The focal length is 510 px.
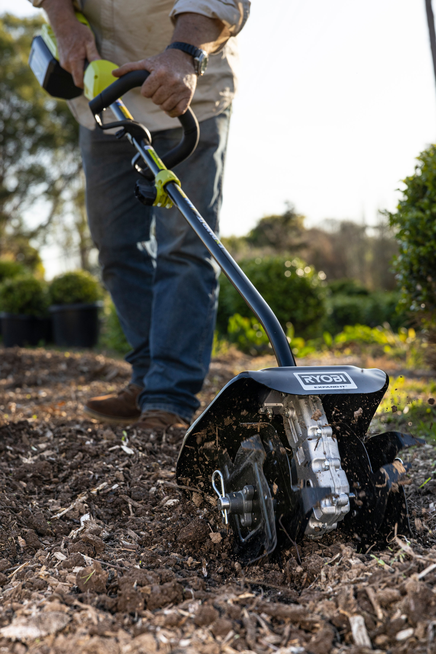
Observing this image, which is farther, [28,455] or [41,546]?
[28,455]

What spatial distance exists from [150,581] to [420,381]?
3.19 m

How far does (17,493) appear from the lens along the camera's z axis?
1.62 meters

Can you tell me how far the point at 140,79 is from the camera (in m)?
1.73

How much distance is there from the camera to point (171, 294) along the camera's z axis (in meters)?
2.26

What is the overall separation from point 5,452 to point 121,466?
1.60ft

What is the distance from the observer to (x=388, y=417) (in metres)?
2.54

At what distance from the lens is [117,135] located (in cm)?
196

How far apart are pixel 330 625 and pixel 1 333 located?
27.3ft

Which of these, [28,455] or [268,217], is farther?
[268,217]

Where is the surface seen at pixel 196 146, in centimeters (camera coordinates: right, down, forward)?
(-9, -75, 211)

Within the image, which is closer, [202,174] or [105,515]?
[105,515]

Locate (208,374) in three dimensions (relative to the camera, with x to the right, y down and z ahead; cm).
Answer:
(-8, 39, 416)

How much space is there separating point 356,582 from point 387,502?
0.20 m

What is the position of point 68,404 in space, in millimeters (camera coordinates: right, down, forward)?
(-924, 479, 3127)

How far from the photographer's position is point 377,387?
111 centimetres

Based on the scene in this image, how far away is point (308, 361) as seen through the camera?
5082 millimetres

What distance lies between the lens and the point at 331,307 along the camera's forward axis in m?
10.4

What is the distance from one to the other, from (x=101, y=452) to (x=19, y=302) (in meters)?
6.25

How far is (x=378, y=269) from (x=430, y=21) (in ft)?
44.7

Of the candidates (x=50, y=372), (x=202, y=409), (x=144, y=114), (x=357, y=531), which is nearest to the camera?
(x=357, y=531)

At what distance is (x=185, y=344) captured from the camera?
7.41 ft

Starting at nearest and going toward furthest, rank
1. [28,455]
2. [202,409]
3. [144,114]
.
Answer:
[28,455]
[144,114]
[202,409]
